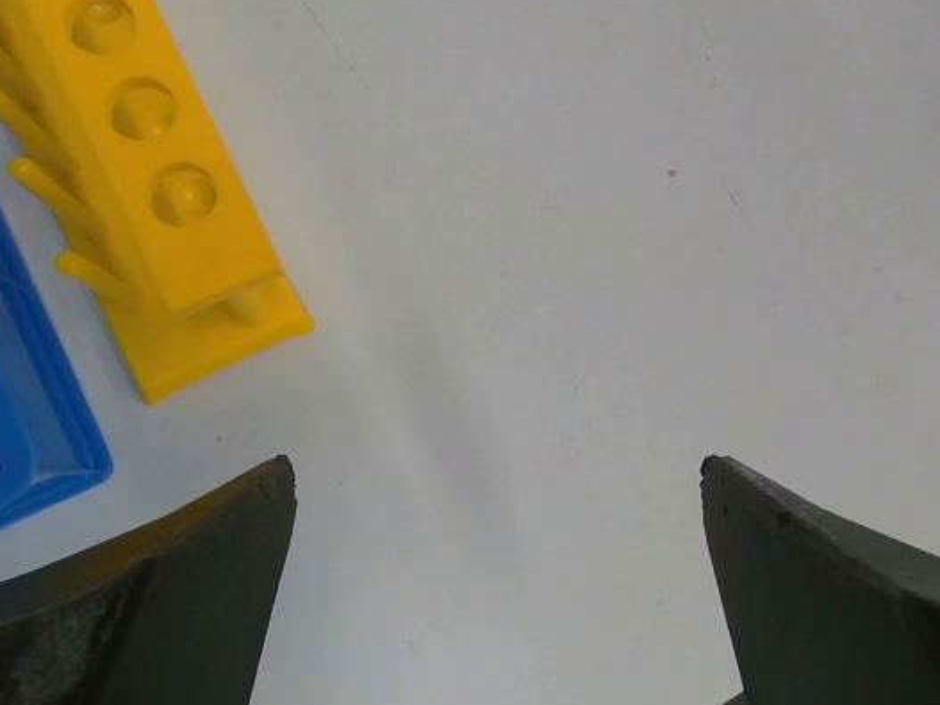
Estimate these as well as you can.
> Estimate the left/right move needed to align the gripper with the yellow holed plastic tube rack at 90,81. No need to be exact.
Left 13 centimetres
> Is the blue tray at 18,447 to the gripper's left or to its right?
Left
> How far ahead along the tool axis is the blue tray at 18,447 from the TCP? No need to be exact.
~4 centimetres
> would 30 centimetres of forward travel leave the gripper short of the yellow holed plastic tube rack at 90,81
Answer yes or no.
No
